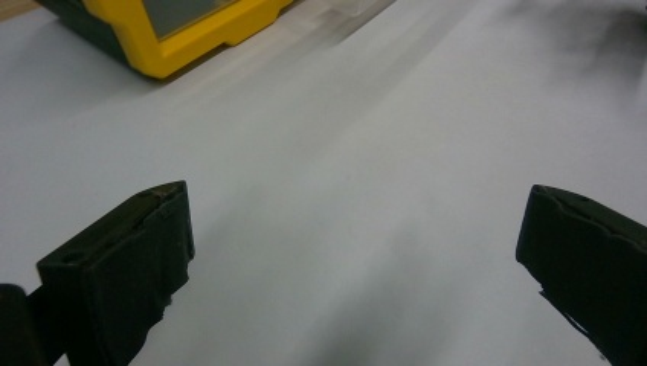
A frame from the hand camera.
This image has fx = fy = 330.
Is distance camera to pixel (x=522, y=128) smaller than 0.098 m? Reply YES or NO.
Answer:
NO
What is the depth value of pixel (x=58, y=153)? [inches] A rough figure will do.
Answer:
about 8 in
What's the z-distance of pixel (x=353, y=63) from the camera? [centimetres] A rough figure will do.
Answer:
about 27 cm
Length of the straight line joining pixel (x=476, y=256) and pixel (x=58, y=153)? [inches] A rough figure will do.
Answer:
about 10 in
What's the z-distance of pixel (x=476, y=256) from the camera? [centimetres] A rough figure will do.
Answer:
about 18 cm
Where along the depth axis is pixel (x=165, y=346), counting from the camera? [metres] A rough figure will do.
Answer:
about 0.15 m
